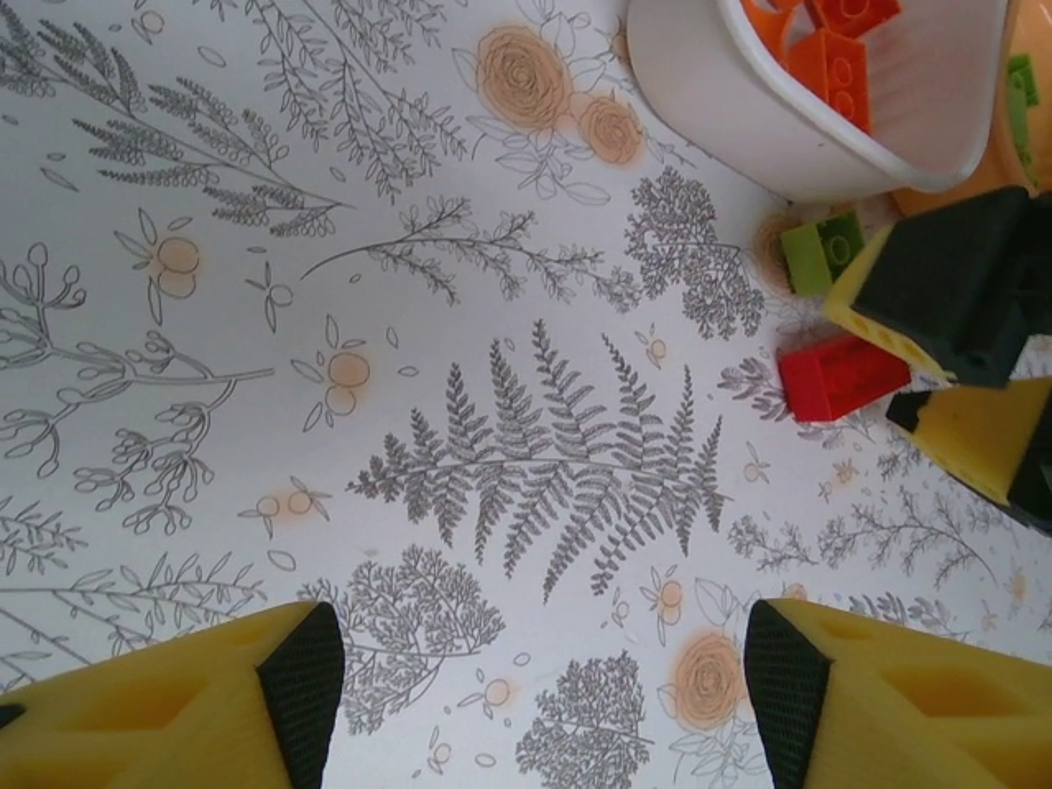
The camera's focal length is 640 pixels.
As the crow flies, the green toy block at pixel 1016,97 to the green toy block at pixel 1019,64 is 20 mm.
